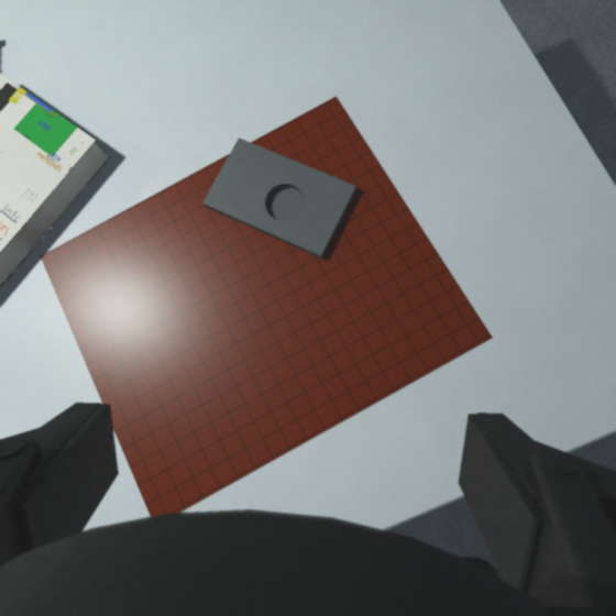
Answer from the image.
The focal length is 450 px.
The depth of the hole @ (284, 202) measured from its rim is 0.3 inches.
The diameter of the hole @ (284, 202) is 1.2 inches.
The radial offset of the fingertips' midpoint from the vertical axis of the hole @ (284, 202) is 6.3 inches.
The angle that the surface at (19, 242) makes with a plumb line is 1°.
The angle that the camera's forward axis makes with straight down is 12°.
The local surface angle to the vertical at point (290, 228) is 90°.
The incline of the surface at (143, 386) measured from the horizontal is 0°.
